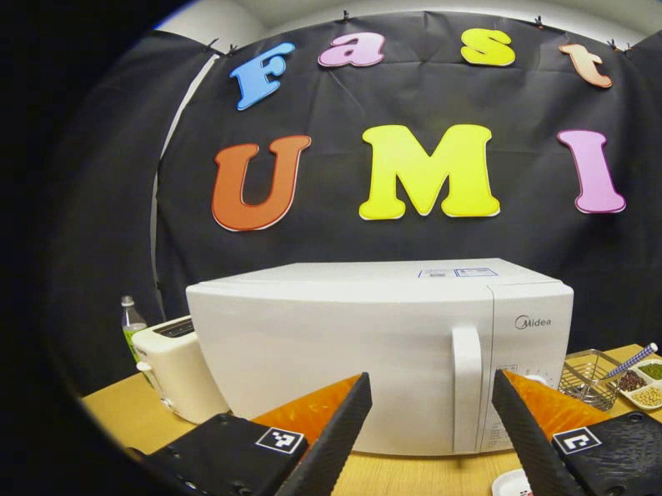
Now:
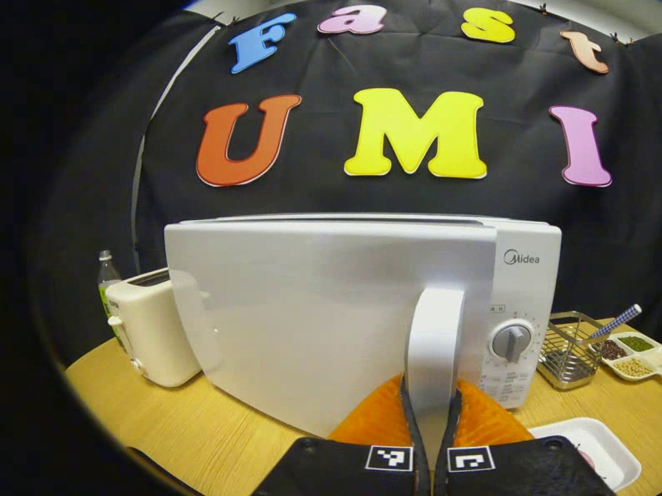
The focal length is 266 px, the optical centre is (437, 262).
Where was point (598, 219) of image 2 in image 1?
[615, 244]
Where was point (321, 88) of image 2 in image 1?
[329, 127]
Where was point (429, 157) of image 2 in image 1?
[442, 197]
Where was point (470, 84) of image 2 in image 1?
[476, 114]
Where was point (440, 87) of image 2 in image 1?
[447, 121]
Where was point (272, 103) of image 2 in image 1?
[282, 145]
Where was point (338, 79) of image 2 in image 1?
[345, 116]
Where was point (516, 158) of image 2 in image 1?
[528, 191]
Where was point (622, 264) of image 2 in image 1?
[642, 287]
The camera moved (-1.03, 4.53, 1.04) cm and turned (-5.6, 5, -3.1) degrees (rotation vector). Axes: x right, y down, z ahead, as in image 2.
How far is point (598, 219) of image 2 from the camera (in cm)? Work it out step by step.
Same point in image 1: (615, 244)
Lens distortion: too large to triangulate
Estimated depth: about 66.3 cm
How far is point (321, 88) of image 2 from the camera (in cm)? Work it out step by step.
Same point in image 1: (329, 127)
Lens distortion: too large to triangulate
Estimated depth: about 53.9 cm
